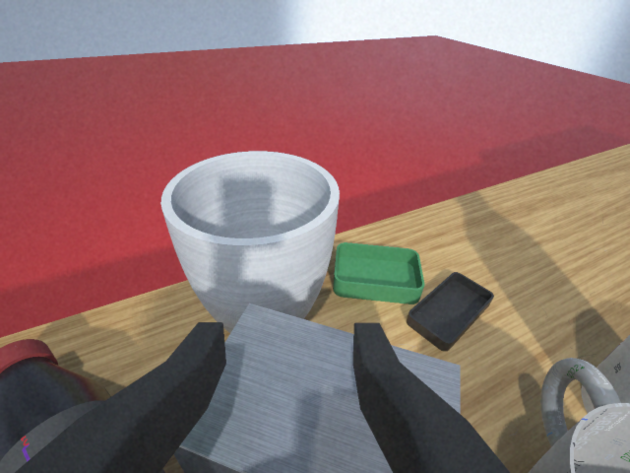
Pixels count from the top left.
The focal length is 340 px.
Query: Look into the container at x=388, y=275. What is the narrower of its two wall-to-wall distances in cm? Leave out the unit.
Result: 4.3
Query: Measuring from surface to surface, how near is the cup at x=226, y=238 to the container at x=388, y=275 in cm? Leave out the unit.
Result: 1.5
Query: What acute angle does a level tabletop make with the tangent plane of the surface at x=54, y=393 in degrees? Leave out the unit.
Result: 23
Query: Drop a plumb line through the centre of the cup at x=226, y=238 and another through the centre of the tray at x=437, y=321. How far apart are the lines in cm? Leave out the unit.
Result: 13.9
